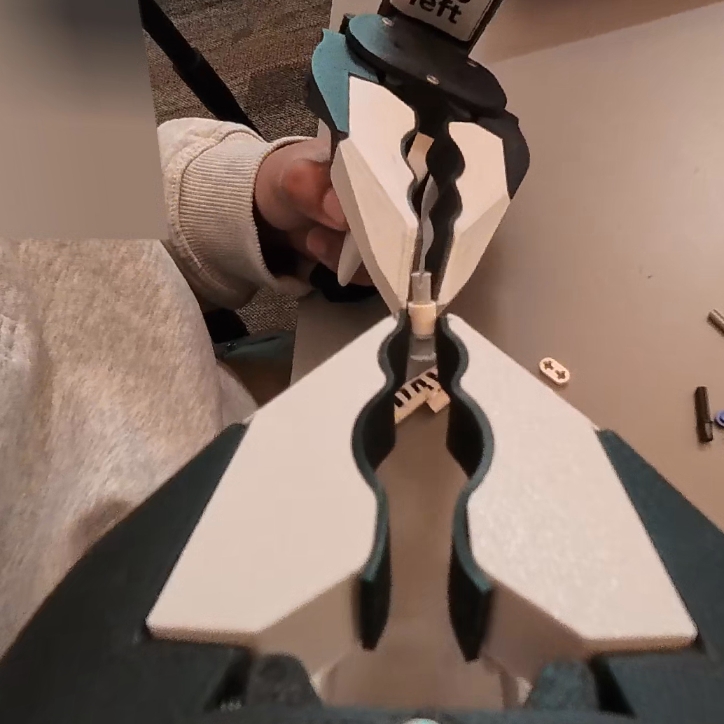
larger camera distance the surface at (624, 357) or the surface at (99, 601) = The surface at (624, 357).
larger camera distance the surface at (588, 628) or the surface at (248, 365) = The surface at (248, 365).
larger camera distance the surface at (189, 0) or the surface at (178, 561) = The surface at (189, 0).
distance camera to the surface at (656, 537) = 0.071 metres.
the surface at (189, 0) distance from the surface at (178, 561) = 2.051 metres.
